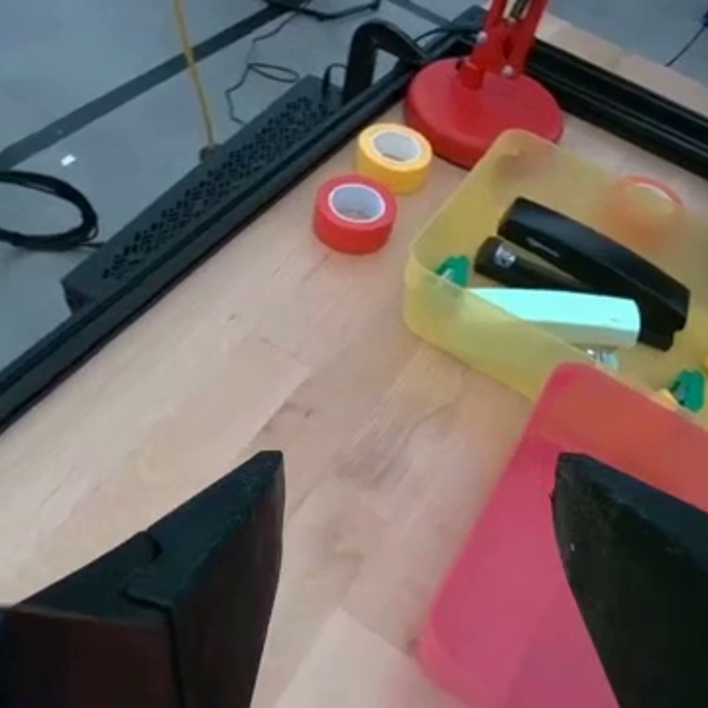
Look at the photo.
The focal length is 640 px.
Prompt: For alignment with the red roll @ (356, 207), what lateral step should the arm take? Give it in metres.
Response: left 0.01

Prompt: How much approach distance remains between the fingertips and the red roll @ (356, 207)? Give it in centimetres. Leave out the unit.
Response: 40

